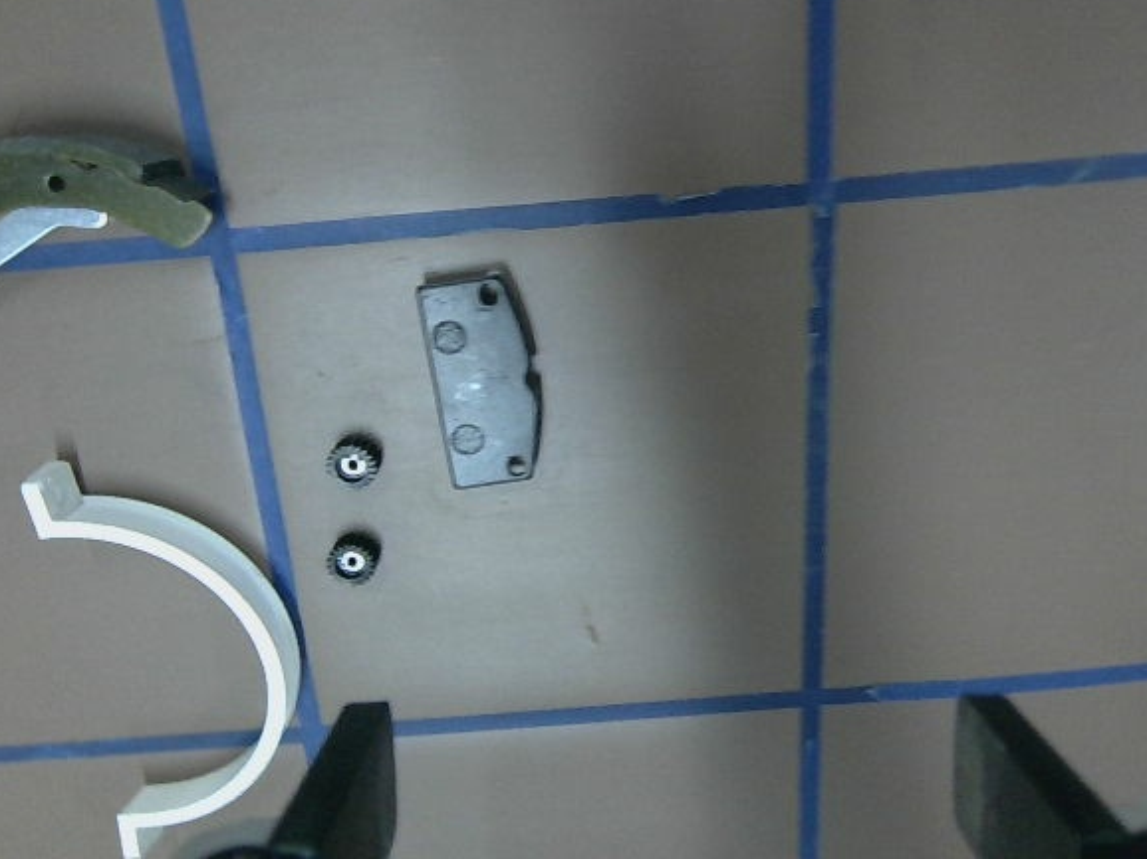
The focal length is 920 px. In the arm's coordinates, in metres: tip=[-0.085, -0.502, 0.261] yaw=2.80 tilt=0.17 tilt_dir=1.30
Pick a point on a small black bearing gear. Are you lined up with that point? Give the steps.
Small black bearing gear: pixel (356, 556)
Where the gripper would land: (615, 350)
Gap right in the picture: about -0.125 m
Gap up in the picture: about -0.097 m
Picture right, in the arm's axes = (cos(yaw), sin(yaw)) = (cos(2.80), sin(2.80)) = (-0.942, 0.335)
Picture up, in the arm's axes = (-sin(yaw), cos(yaw)) = (-0.335, -0.942)
Move = gap right * picture right + gap up * picture up = -0.125 * (-0.942, 0.335) + (-0.097) * (-0.335, -0.942) = (0.150, 0.049) m
New position = tip + move = (-0.085, -0.502) + (0.150, 0.049) = (0.065, -0.453) m
Length of the move = sqrt(0.150^2 + 0.049^2) = 0.158 m
Lined up (within 0.02 m)? 0.158 >= 0.02, so no
